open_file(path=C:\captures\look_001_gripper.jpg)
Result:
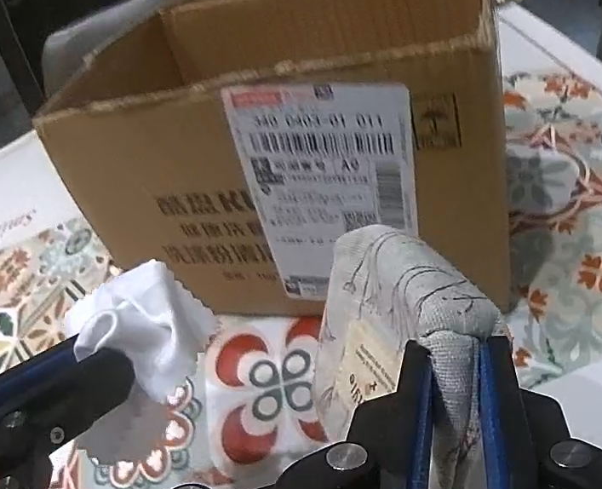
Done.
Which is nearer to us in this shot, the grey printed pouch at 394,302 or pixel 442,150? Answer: The grey printed pouch at 394,302.
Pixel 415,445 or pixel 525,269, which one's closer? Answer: Pixel 415,445.
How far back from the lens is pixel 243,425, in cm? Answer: 25.9 cm.
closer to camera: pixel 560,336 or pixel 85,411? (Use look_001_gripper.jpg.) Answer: Pixel 85,411.
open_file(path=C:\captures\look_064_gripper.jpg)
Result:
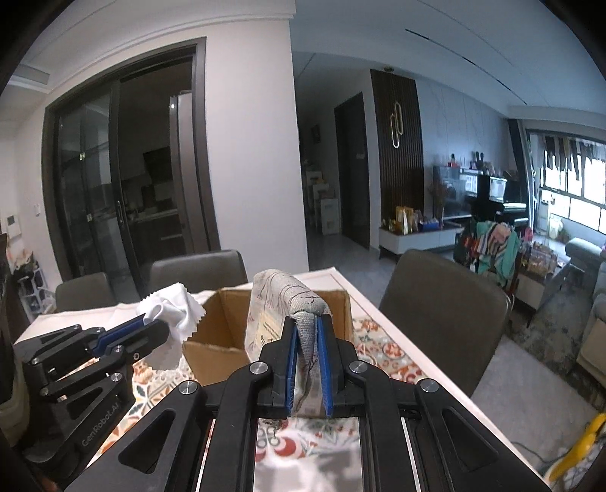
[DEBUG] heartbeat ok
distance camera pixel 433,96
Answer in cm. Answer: 217.6 cm.
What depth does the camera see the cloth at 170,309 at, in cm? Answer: 14.7 cm.
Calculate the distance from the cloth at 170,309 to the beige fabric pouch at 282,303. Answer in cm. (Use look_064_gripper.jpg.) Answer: 8.7 cm.
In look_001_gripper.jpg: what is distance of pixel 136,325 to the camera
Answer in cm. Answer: 16.2 cm.
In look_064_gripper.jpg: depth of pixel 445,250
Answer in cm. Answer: 252.6 cm.
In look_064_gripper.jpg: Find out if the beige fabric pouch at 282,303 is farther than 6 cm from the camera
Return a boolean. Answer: True
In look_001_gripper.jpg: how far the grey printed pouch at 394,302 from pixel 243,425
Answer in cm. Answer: 16.2 cm.
